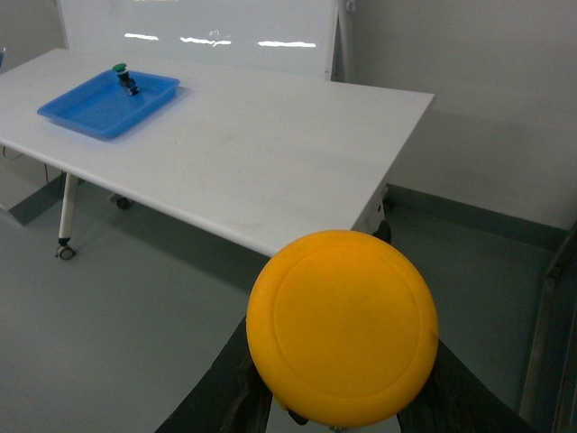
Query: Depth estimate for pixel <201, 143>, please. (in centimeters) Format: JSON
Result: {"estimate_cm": 74.8}
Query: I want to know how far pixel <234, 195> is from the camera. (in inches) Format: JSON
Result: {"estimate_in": 24.3}
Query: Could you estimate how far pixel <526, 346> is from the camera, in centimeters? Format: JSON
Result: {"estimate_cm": 105.2}
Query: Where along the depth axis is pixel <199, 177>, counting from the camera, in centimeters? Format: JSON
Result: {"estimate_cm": 66.9}
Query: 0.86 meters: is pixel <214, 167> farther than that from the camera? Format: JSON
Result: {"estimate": false}
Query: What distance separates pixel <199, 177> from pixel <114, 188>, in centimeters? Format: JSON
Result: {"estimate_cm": 17.2}
